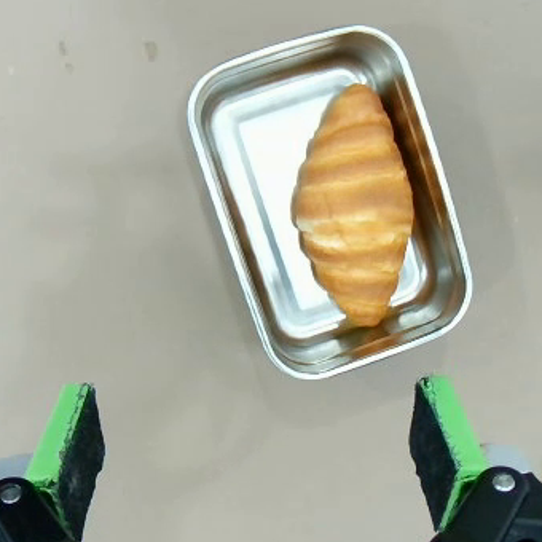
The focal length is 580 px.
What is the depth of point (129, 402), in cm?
37.7
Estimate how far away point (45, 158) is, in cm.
35.7
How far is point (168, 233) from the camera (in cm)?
36.5
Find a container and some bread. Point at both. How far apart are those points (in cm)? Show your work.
Container: pixel (257, 107), depth ≈ 35.6 cm
Bread: pixel (353, 211), depth ≈ 32.1 cm
Offset in the image plane ≈ 8.5 cm
Depth offset = 35.6 - 32.1 = 3.5 cm
Straight-line distance = √(offset in the image plane² + depth offset²) = √(8.5² + 3.5²) = 9.2 cm
